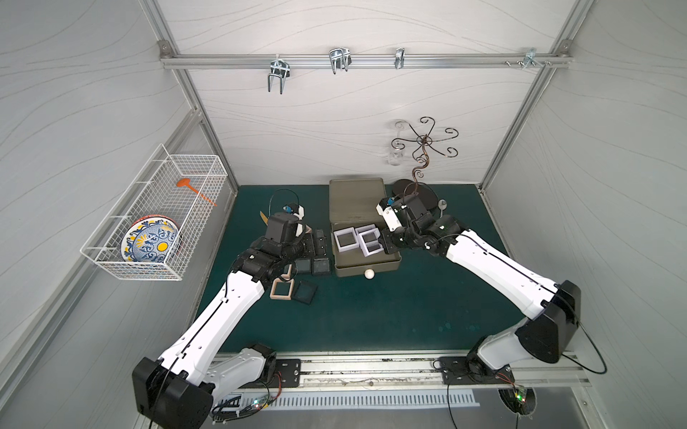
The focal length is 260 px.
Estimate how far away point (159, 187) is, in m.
0.733
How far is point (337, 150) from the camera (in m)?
1.120
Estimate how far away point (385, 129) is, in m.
1.025
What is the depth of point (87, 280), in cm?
53.0
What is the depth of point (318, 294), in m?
0.910
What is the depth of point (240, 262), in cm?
52.1
